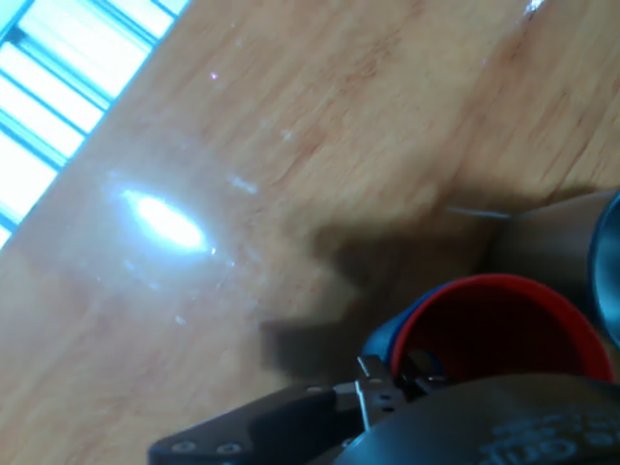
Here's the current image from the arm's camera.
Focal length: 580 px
I'd like the distance from the camera to the spot at [333, 41]. A rough figure will do. Estimated at 364 mm.
Where along the depth axis is the spot at [611, 128], counting from the camera? A rough figure will do. Somewhere near 387 mm.
What depth would a depth sensor at the camera report for the spot at [196, 413]? A rough figure will do. Close to 353 mm.
Along the viewing direction, how far away is the spot at [256, 351]? A rough figure will do. Roughly 358 mm.
How far is the spot at [71, 226] from where the picture was taken? A rough figure will do. 344 mm from the camera.
Give me the depth of the spot at [226, 324]. A rough figure will do. Its depth is about 355 mm.
